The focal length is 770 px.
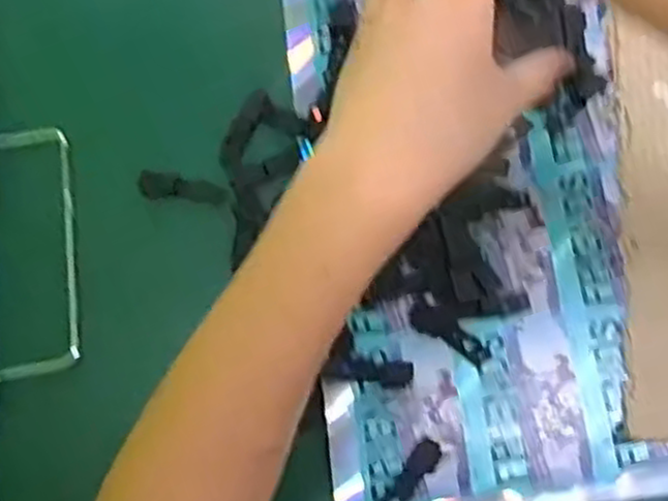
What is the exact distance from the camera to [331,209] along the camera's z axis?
30.8 centimetres

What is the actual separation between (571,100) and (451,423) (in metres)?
0.216

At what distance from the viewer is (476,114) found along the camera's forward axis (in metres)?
0.319

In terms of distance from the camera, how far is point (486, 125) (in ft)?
1.050

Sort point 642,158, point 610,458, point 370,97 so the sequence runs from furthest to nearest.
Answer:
point 642,158, point 610,458, point 370,97

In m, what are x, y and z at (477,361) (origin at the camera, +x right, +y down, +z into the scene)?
(0.081, 0.063, 0.429)

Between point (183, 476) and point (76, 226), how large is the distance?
0.665ft

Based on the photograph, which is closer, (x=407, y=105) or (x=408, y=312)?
(x=407, y=105)

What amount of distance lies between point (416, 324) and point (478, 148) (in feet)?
0.485

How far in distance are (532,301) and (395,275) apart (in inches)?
3.19

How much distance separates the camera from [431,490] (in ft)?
1.338

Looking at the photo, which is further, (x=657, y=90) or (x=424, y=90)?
(x=657, y=90)

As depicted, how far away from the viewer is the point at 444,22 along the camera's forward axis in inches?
12.43

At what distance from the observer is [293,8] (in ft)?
1.676

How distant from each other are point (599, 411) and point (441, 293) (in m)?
0.110

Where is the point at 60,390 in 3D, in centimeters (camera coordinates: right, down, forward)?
(-15.4, 8.0, 45.0)

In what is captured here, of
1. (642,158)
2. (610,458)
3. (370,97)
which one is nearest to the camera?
(370,97)

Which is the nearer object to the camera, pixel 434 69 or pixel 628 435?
pixel 434 69

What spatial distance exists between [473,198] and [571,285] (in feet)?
0.255

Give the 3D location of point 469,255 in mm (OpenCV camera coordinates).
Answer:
(80, 3, 447)

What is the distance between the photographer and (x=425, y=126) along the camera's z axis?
31.7cm

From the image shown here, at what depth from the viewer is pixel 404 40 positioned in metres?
0.315

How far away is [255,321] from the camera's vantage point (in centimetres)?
33.0
